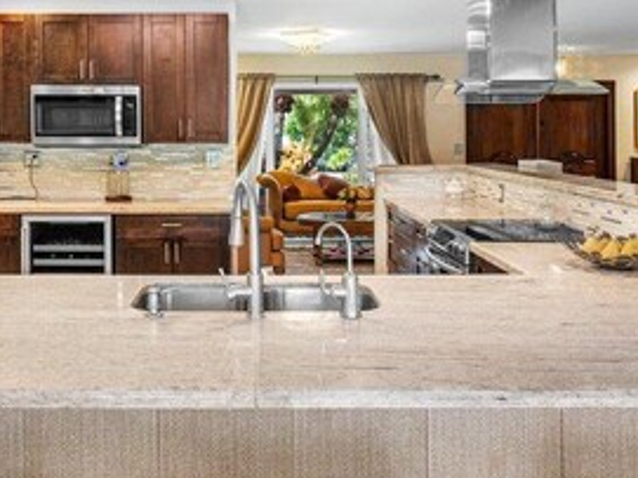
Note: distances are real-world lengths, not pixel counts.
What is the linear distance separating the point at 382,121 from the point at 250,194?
7488 millimetres

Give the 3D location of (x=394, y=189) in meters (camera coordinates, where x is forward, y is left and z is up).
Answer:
(6.34, -0.58, 0.40)

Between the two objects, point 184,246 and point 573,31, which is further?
point 573,31

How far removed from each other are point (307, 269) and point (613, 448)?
20.9ft

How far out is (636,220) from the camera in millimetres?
3297

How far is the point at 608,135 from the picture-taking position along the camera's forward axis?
9.80 m

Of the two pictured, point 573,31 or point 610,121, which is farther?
point 610,121

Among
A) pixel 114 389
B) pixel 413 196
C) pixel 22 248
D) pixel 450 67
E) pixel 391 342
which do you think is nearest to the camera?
pixel 114 389

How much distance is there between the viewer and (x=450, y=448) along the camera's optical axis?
71.9 inches

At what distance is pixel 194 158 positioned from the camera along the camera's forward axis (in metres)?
5.64

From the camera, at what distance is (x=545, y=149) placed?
9.72 m

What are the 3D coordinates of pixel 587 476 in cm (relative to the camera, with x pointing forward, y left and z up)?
(184, -57, -50)

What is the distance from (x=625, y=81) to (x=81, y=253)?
7372mm

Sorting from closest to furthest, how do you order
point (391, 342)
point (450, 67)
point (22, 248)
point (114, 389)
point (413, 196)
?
point (114, 389), point (391, 342), point (22, 248), point (413, 196), point (450, 67)

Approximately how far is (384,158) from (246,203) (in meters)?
7.66

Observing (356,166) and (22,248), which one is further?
(356,166)

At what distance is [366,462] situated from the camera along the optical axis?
1827 millimetres

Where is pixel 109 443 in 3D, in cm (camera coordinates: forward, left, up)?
(179, 46, -44)

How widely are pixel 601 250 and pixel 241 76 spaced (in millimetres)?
7094

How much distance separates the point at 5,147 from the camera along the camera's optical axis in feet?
17.8

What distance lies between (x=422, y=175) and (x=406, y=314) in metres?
4.46

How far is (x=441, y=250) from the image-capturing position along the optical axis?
13.1 feet

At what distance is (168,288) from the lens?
235 cm
